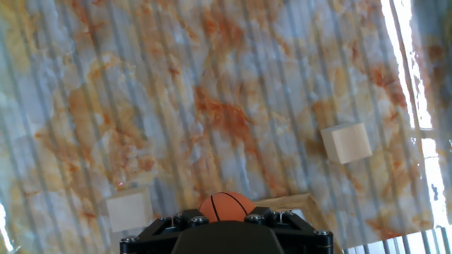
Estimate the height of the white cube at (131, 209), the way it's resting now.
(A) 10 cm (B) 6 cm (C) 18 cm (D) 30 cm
B

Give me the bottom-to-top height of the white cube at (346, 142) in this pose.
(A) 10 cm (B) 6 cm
B

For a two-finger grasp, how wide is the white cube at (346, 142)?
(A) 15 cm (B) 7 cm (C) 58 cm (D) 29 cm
B

